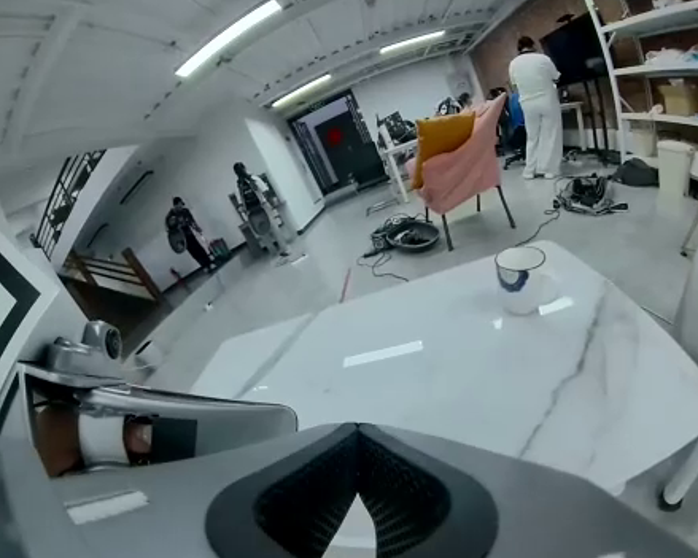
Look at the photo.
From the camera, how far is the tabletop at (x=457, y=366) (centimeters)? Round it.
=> 32 centimeters
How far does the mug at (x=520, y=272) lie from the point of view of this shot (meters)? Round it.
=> 0.30 meters
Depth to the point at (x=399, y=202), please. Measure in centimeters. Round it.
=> 334 centimeters
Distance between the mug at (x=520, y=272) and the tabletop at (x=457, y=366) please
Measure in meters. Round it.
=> 0.17 meters
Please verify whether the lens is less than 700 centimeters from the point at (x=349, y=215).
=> Yes
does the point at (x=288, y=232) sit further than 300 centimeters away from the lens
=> Yes
